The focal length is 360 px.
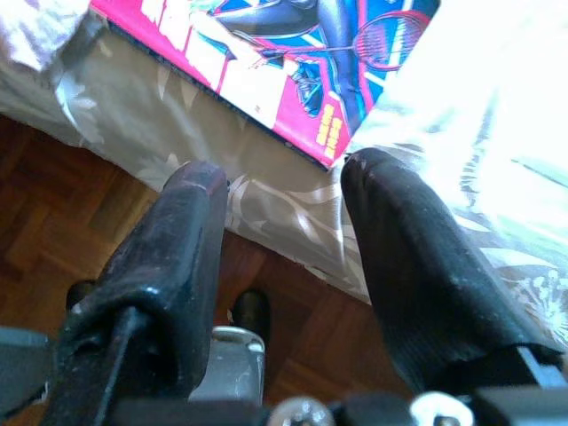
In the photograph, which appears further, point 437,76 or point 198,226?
point 437,76

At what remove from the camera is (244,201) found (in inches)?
12.04

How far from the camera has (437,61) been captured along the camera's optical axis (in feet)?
0.900

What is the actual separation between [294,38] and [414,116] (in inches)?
4.30

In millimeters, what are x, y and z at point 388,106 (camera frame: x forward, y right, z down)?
(271, 82, -79)

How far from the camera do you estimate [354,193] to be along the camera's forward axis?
0.095 meters

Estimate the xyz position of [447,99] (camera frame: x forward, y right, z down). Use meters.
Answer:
(0.274, 0.130, -0.085)

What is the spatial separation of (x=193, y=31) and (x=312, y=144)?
122mm

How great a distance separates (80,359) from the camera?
6.0cm

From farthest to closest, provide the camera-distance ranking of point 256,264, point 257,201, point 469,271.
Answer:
point 256,264
point 257,201
point 469,271

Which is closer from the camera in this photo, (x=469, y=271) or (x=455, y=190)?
(x=469, y=271)

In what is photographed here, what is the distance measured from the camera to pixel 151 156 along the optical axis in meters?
0.319

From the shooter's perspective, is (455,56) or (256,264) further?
(256,264)

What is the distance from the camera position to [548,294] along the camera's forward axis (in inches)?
11.02

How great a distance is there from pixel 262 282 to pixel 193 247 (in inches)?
25.57

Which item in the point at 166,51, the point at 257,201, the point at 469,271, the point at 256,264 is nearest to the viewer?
the point at 469,271

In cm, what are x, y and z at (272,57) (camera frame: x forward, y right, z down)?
(26.5, -0.6, -11.4)

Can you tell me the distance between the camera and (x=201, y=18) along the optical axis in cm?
26.4

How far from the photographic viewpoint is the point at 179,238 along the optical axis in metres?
0.061

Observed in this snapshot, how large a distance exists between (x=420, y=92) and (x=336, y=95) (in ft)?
0.220

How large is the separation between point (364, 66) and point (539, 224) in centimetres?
18.1

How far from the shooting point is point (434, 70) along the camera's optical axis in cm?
27.4

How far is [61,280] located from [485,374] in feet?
2.634
